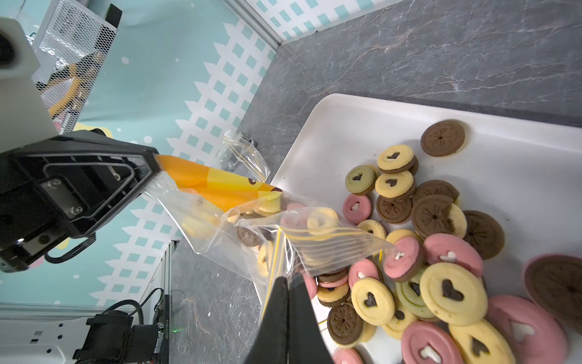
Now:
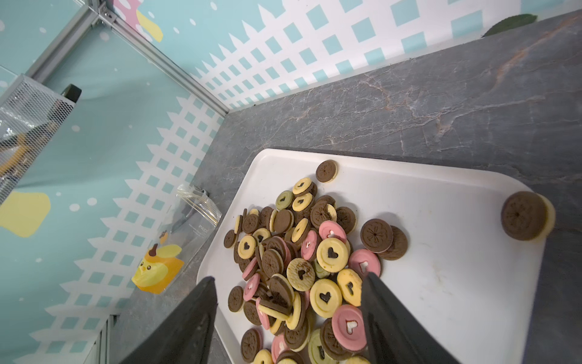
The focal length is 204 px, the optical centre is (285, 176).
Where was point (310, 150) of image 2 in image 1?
[409, 100]
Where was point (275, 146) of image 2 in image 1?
[347, 90]
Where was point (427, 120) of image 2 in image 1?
out of view
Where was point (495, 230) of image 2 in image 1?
out of view
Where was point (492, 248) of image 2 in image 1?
out of view
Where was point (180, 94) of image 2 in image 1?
[227, 20]
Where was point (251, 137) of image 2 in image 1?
[311, 77]
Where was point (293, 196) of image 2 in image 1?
[377, 171]
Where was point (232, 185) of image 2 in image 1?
[283, 137]
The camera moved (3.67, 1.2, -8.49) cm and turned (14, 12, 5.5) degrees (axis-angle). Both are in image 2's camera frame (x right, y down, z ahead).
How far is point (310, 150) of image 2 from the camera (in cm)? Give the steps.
Match in image 1: (409, 100)
Lens distortion: small
Corrected for the turn = (409, 100) rotated by (-14, -12, -5.5) degrees = (347, 149)
Disparity in x = 347 - 310 = 37 px
Pixels from centre = 347 - 285 = 62 px
Depth = (focal length · move right - pixels from centre · move ahead) / disparity = (204 · 3.67 - 62 · (-8.49)) / 37 = (748.68 - (-526.38)) / 37 = 1275.06 / 37 = 34.5 cm
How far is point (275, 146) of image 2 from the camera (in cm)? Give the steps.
Match in image 1: (347, 90)
Lens distortion: small, but non-square pixels can throw off triangulation
Estimated depth ≈ 42.4 cm
